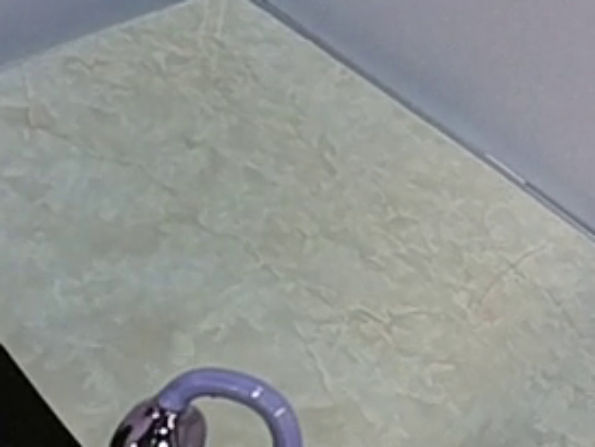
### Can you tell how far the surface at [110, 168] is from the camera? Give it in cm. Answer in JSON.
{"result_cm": 55.9}

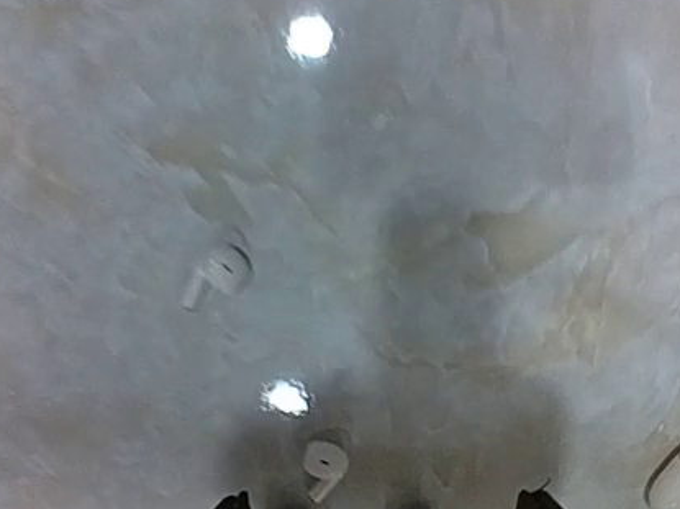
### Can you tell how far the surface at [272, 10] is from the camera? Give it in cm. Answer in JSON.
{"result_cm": 18.5}

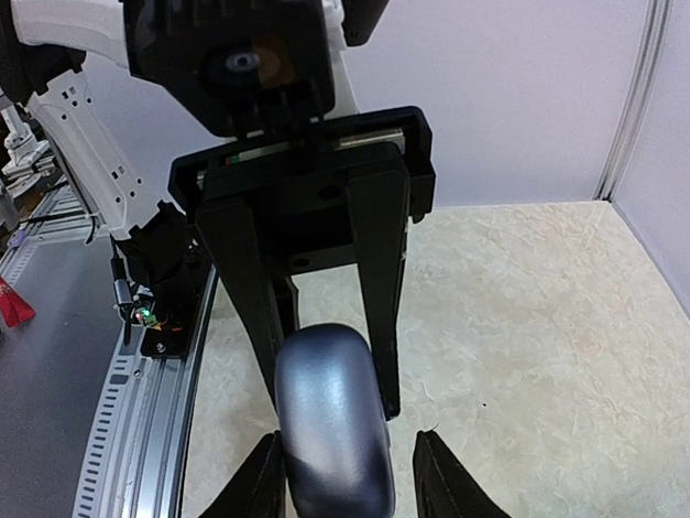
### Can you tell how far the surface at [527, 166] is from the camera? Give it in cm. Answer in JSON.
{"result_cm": 60.8}

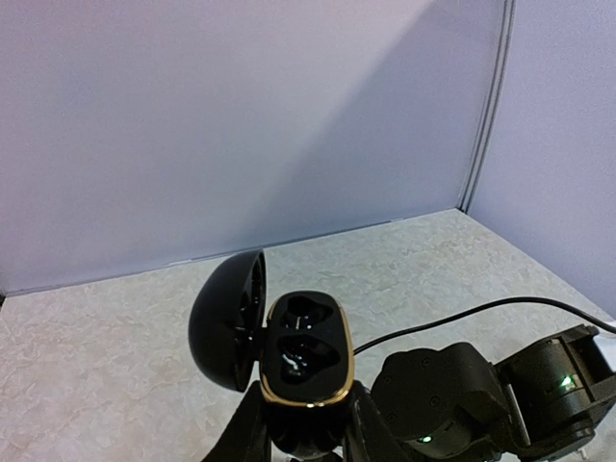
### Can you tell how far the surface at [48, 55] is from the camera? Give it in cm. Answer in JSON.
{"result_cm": 31.8}

